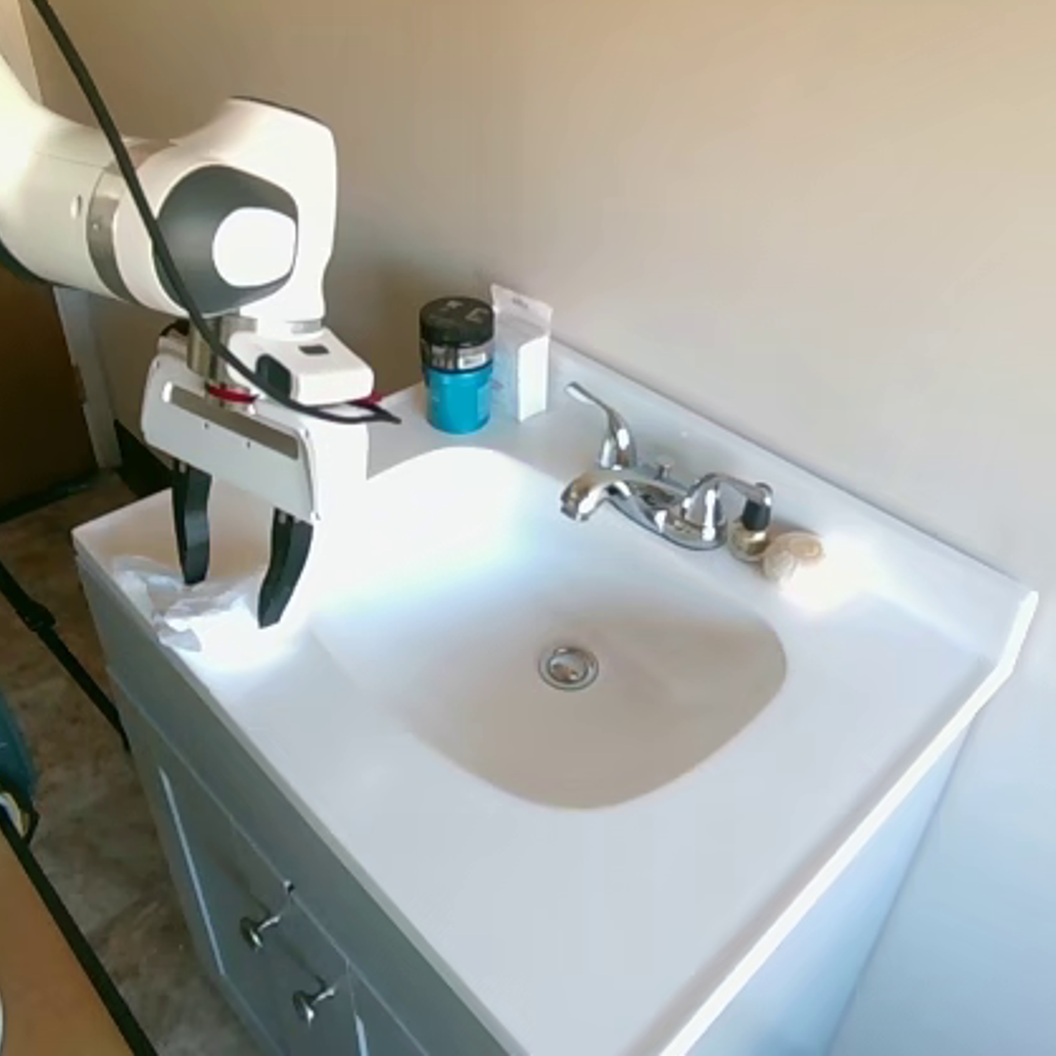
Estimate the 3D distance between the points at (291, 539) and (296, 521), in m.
0.02
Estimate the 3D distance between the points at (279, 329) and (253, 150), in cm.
11.3
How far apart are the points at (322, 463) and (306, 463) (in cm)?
1.6
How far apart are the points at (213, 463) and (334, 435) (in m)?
0.12
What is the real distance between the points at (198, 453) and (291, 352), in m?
0.13
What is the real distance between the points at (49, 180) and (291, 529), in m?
0.26
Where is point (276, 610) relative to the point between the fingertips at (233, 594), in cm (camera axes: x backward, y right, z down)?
3.0, 3.9, 0.6
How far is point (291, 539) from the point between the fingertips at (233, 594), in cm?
9.0
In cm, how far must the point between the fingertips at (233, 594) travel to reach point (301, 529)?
9.5
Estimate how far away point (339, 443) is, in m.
0.63
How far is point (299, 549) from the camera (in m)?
0.69
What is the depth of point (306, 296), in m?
0.65
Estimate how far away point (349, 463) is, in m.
0.64
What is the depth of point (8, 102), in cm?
54.4
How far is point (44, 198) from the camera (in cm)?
54.9
